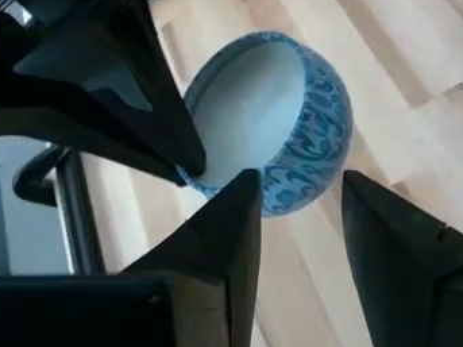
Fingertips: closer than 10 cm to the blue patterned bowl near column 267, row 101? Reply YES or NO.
YES
